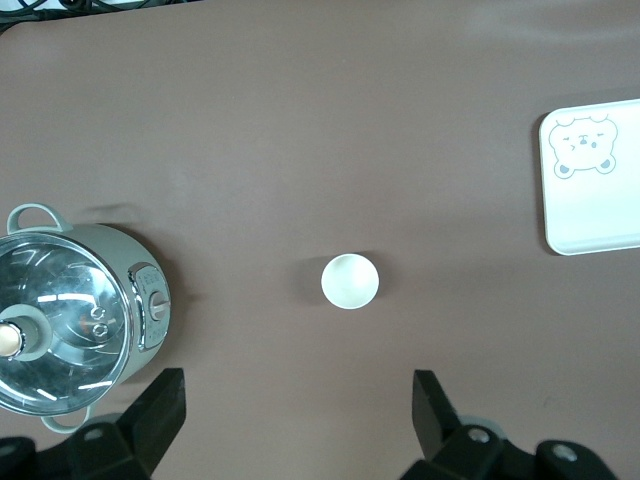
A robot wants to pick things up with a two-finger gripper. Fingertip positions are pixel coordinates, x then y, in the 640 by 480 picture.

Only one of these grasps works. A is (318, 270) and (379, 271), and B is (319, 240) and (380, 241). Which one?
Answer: A

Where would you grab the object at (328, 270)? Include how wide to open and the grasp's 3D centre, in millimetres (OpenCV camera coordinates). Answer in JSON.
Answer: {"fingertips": [[319, 284], [379, 270]], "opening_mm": 90, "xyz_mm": [38, 48, 567]}

